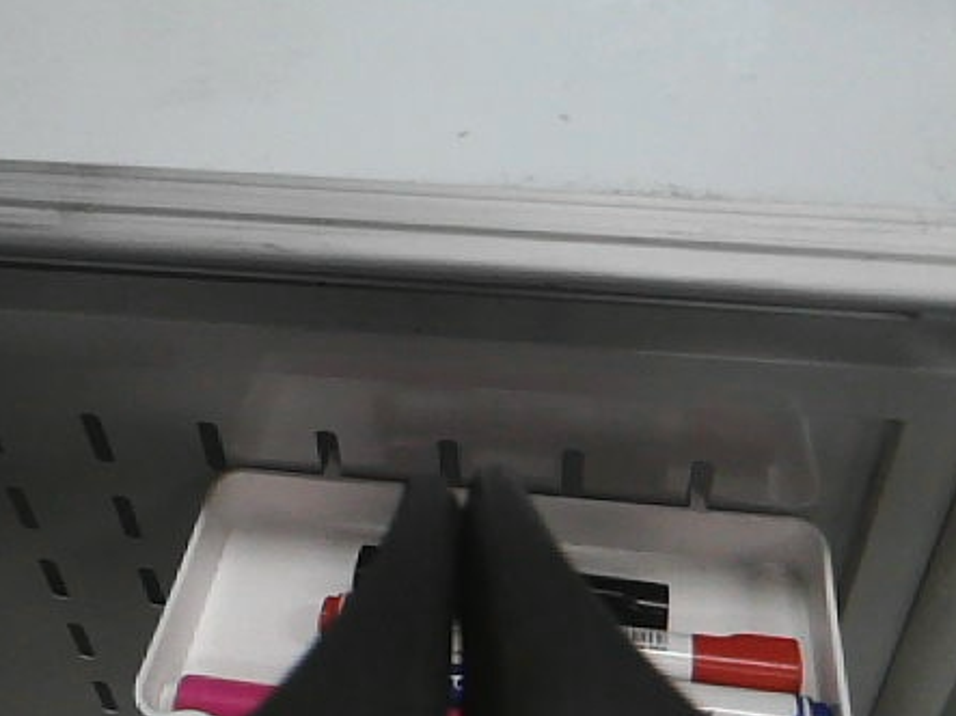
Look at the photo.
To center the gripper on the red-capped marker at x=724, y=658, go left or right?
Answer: From what I can see, right.
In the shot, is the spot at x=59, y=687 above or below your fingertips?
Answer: In the shot, the spot at x=59, y=687 is below the fingertips.
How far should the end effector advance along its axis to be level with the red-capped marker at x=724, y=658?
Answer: Still 15.3 cm.
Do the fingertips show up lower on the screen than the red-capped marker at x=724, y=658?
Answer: No.
